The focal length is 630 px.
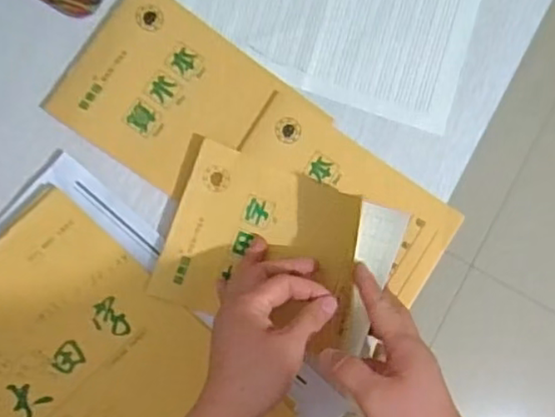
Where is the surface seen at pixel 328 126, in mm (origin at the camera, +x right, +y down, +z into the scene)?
(45, -63, 535)

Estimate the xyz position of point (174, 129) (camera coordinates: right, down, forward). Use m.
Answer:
(-0.076, -0.058, 0.543)

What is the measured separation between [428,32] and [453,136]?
0.296ft

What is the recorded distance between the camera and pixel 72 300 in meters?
0.512

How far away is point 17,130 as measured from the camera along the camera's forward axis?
549 mm

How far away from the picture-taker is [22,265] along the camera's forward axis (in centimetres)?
51.4

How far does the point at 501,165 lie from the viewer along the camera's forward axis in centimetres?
125.9

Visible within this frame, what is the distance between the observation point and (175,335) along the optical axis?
1.672ft

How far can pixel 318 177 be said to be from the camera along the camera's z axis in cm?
52.8

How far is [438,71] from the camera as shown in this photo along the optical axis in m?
0.548

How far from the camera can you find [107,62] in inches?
21.70

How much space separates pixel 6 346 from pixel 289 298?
0.221 meters

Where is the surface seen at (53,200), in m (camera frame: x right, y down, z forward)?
(-0.164, -0.001, 0.525)

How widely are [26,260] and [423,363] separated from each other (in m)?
0.310

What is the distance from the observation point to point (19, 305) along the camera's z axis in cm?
51.0

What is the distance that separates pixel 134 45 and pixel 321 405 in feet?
1.049

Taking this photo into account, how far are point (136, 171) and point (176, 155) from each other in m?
0.033

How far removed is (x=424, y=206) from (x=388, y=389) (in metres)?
0.194

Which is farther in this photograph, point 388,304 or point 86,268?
point 86,268
